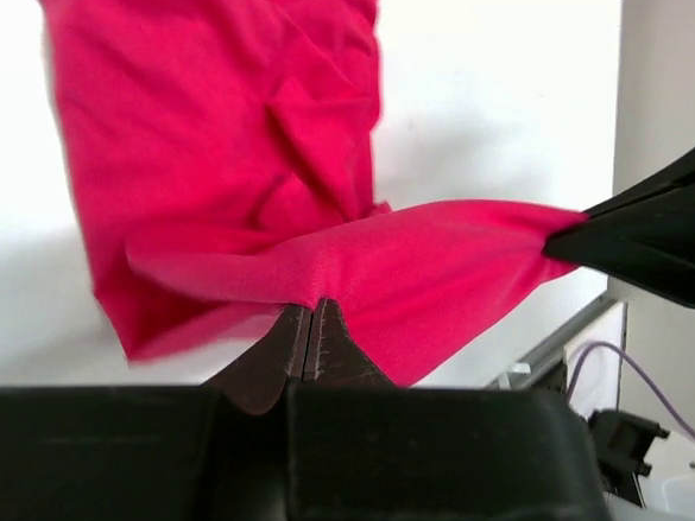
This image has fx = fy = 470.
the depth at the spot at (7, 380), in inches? Looks like 9 in.
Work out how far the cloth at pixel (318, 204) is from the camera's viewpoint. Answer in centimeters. Around 32 cm.
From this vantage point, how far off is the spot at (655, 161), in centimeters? Somewhere near 63 cm.
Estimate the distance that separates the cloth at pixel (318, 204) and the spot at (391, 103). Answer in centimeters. About 10 cm apart.
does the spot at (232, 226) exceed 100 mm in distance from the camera yes
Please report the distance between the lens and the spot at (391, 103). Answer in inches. Approximately 14 in.
